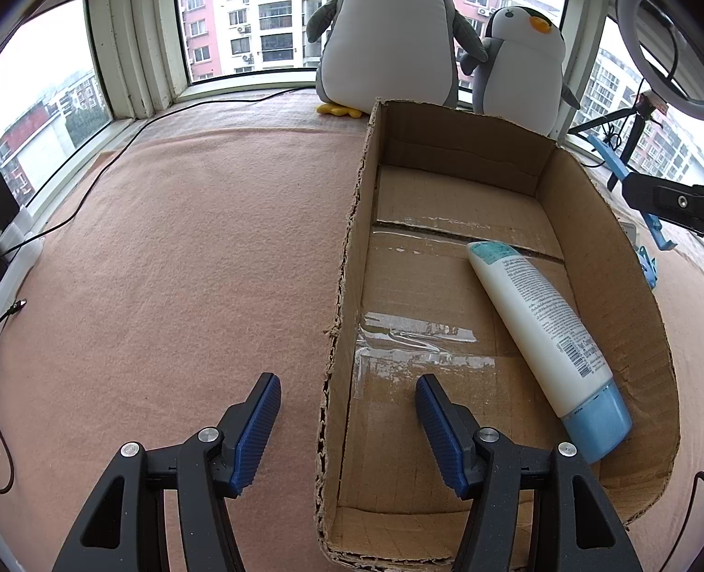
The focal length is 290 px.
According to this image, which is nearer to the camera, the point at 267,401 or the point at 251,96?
the point at 267,401

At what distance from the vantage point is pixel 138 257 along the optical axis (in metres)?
0.171

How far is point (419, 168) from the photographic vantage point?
0.228 metres

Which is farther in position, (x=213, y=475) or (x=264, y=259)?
(x=264, y=259)

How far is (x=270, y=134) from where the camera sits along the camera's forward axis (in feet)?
0.891

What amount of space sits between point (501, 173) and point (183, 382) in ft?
0.929

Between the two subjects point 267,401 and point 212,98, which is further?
point 212,98

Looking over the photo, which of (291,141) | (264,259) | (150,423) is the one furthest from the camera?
(291,141)

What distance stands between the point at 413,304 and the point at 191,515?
138 millimetres

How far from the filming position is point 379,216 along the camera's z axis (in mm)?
187

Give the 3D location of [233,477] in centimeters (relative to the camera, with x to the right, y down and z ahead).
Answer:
(-3.3, 5.3, 6.1)

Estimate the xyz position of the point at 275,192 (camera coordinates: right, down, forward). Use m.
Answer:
(-0.060, -0.074, 0.210)

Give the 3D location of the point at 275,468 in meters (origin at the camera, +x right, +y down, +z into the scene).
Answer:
(-0.035, 0.082, 0.107)

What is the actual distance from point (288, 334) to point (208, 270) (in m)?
0.071

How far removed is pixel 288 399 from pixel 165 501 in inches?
3.52

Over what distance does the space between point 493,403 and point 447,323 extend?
49 millimetres

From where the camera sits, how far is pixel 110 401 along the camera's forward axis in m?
0.112

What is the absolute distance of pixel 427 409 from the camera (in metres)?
0.103

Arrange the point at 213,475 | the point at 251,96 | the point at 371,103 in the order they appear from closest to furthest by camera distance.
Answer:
1. the point at 213,475
2. the point at 371,103
3. the point at 251,96

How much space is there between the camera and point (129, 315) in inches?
5.67

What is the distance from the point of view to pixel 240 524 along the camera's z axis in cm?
8.8

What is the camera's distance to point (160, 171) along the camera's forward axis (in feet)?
0.776

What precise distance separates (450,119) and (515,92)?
0.188 meters
